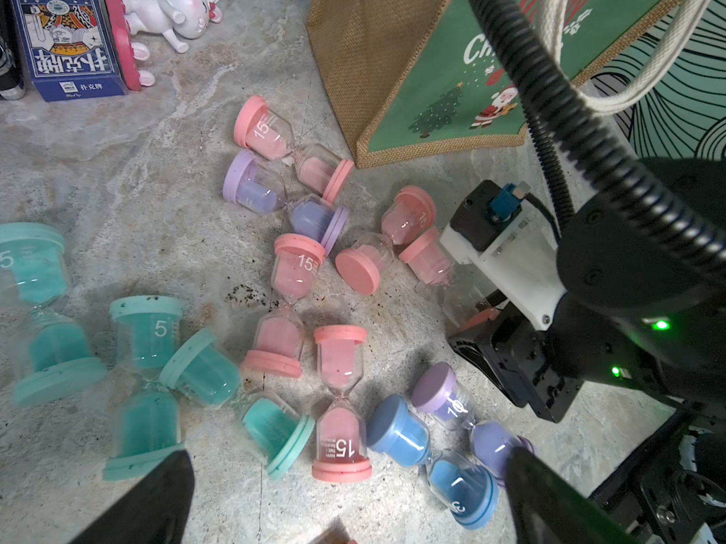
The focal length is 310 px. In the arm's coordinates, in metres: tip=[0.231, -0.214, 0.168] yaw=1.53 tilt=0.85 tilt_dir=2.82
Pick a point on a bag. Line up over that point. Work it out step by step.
Bag: pixel (424, 94)
Where the gripper would land: (291, 426)
Error right in the picture ≈ 0.097 m
Error up in the picture ≈ 0.253 m
Picture right, in the arm's axes = (cos(yaw), sin(yaw)) = (cos(1.53), sin(1.53)) = (0.041, 0.999)
Picture up, in the arm's axes = (-sin(yaw), cos(yaw)) = (-0.999, 0.041)
Move = error right × picture right + error up × picture up = 0.097 × (0.041, 0.999) + 0.253 × (-0.999, 0.041) = (-0.249, 0.107) m
Goal = tip + move = (0.231, -0.214) + (-0.249, 0.107) = (-0.018, -0.107) m
Distance to move = √((-0.249)² + 0.107²) = 0.271 m
Already lined up (within 0.02 m)? 0.271 ≥ 0.02, so no
